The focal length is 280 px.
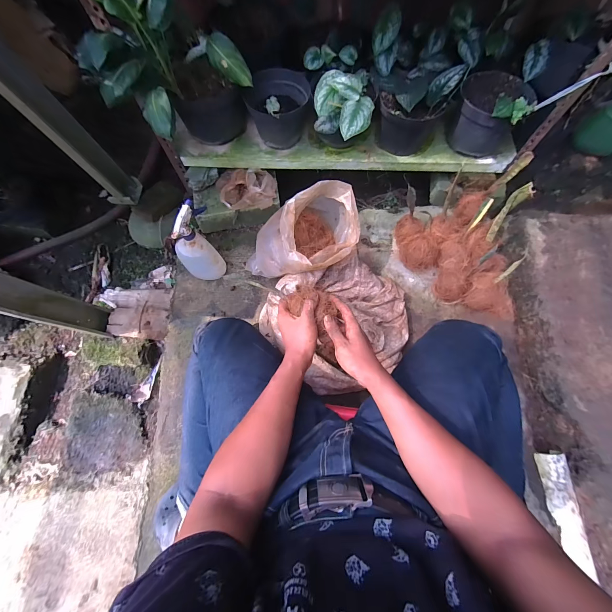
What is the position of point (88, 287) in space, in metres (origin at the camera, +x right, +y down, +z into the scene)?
(-0.734, -0.062, 0.956)

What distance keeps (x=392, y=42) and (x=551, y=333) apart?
2.863 ft

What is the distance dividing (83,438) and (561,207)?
5.896 feet

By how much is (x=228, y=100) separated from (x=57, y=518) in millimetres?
1139

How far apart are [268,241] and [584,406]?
3.083 ft

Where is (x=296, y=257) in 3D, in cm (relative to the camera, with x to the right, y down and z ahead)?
(-2.0, -10.7, 62.0)

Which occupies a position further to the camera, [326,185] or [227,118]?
[227,118]

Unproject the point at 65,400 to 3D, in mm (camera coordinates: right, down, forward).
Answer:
(-692, 274, 818)

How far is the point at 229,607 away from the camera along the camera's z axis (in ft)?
0.738

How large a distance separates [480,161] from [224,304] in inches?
32.89

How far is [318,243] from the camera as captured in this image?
751mm

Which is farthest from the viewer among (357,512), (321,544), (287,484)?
(287,484)

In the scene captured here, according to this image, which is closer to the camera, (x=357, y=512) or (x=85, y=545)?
(x=357, y=512)

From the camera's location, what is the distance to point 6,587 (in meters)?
0.636

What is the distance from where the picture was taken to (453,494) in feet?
1.152

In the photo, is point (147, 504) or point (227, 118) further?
point (227, 118)

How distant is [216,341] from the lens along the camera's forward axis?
60.8 cm

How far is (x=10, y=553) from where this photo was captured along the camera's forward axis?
65.9 cm

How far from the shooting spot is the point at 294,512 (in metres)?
0.348

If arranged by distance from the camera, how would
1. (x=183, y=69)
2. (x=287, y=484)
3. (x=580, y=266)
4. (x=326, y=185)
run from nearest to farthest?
1. (x=287, y=484)
2. (x=326, y=185)
3. (x=183, y=69)
4. (x=580, y=266)

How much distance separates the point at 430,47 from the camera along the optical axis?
716 millimetres

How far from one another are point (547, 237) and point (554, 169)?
0.330m

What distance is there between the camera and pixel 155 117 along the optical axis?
0.560 metres
